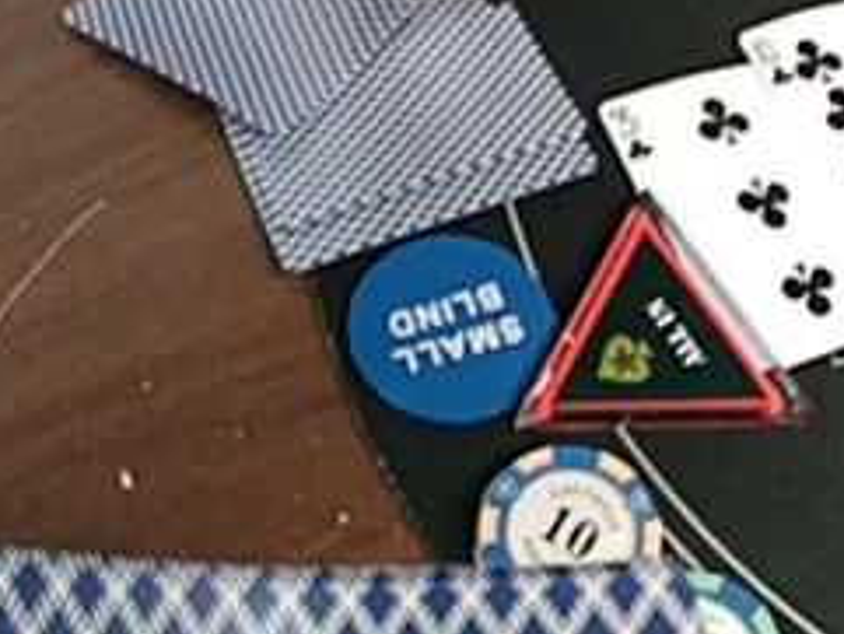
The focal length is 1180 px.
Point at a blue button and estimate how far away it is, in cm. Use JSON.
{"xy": [453, 320], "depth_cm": 27.9}
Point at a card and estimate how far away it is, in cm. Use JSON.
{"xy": [751, 197], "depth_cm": 28.7}
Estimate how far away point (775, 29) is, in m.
0.308
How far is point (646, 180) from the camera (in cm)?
29.2
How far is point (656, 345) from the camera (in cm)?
27.3
